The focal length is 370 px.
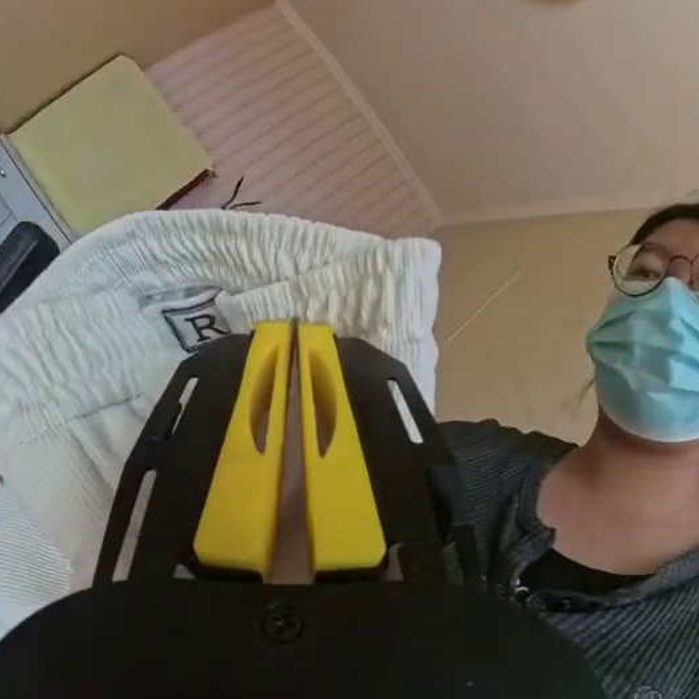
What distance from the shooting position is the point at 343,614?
1.94 inches

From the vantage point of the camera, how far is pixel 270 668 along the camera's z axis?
1.62 inches

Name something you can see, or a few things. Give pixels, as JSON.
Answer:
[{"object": "white pants", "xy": [95, 344]}, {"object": "person", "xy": [648, 531]}]

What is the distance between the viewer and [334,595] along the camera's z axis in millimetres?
52

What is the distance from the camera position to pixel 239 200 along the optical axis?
2.073 metres
